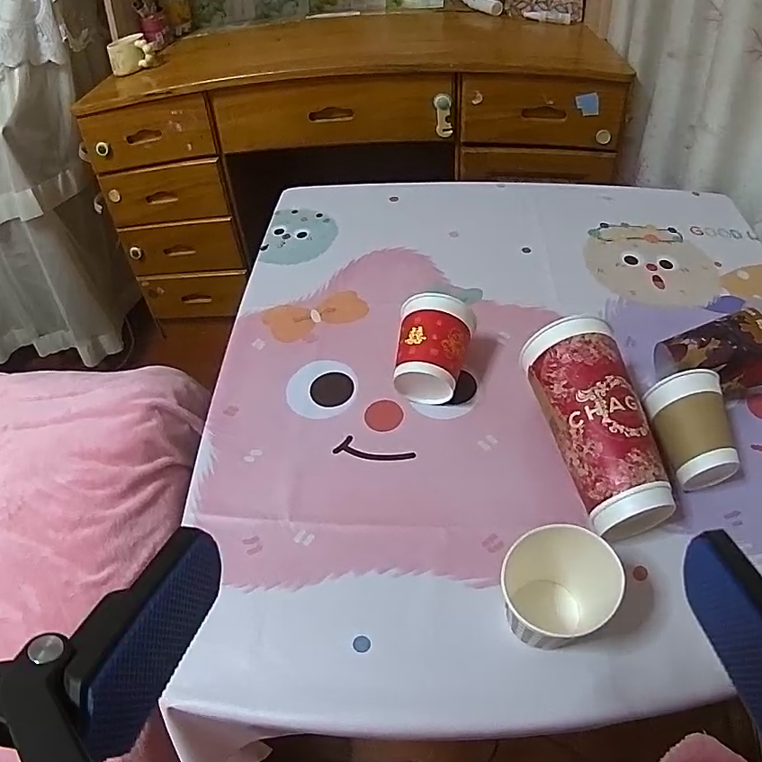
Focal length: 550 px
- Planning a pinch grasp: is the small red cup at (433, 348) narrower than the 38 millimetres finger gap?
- Nope
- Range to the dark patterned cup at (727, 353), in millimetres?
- Roughly 542 millimetres
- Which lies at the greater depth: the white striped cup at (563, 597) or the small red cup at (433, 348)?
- The small red cup
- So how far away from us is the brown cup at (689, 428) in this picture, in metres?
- Roughly 0.498 metres
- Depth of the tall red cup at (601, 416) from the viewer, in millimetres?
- Roughly 478 millimetres
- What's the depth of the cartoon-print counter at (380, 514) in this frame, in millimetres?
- Roughly 501 millimetres
